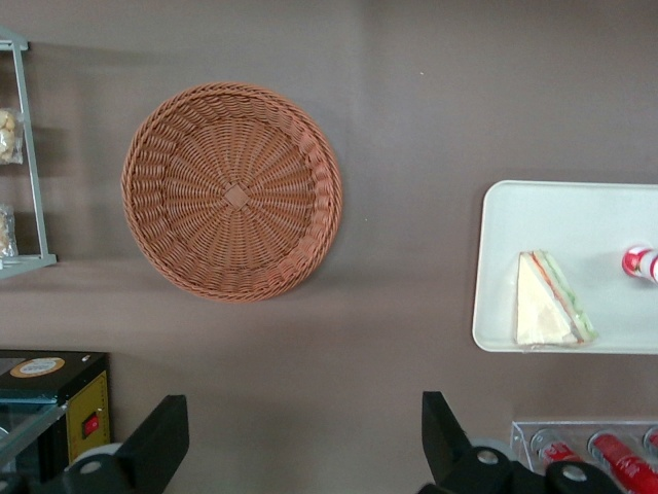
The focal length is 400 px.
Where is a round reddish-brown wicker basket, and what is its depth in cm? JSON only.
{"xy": [231, 187], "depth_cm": 57.4}
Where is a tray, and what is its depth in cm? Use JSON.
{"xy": [586, 223], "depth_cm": 60.1}
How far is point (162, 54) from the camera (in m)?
0.558
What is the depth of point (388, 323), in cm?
62.4
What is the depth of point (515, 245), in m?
0.605
